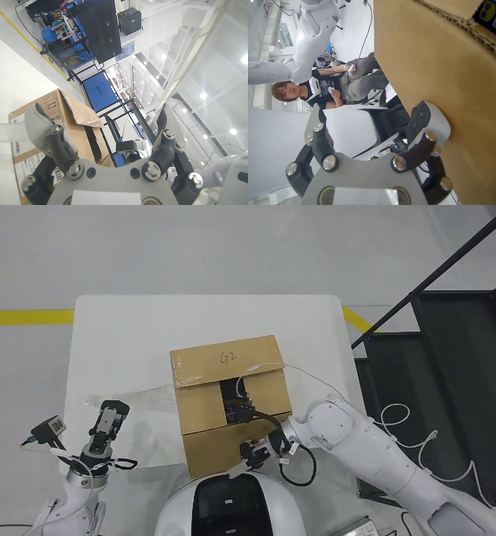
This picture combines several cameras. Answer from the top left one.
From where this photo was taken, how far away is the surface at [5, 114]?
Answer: Depth: 0.23 m.
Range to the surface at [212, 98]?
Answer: It's 7.49 m away.
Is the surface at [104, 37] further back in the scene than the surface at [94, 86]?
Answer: No.
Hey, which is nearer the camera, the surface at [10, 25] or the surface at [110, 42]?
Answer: the surface at [10, 25]
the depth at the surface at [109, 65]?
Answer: Estimated at 4.03 m.
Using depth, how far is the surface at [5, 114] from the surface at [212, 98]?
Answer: Close to 9.76 m.
